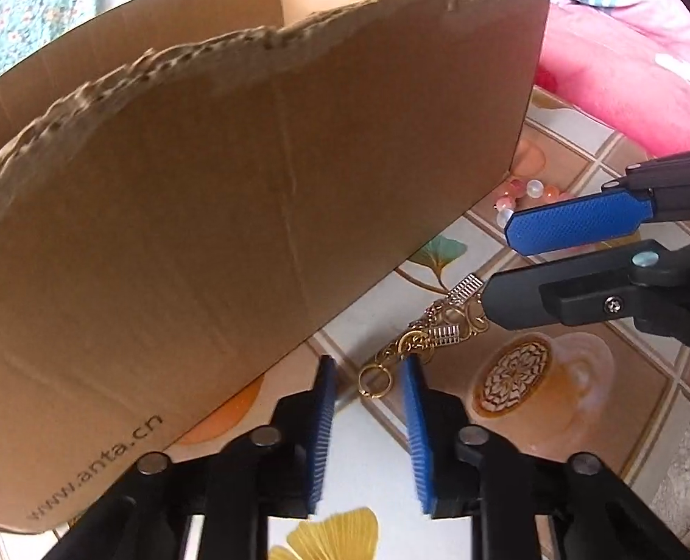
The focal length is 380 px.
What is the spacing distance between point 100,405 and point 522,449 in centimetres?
13.3

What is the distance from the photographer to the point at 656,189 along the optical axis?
10.0cm

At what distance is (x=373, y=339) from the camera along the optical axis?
140 millimetres

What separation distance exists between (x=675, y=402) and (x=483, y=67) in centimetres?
15.6

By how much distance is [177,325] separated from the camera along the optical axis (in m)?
0.090

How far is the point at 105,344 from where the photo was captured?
0.246 ft

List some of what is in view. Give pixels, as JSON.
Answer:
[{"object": "thin gold chain bracelet", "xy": [431, 336]}]

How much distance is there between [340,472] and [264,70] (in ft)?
0.376

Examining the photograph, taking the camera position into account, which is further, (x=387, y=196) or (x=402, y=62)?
(x=387, y=196)

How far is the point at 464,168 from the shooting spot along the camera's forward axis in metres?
0.147

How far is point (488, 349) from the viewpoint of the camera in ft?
0.437

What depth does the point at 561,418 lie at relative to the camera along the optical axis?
0.113 meters

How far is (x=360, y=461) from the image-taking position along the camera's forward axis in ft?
0.371

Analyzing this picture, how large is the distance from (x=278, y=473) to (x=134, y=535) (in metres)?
0.035

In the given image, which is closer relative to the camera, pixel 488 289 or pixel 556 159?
pixel 488 289

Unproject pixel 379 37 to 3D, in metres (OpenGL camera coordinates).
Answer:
(0.007, 0.057, -0.075)

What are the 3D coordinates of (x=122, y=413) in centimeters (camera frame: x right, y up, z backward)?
(-6.6, -3.9, -9.2)

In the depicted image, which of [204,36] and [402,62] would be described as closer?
[402,62]
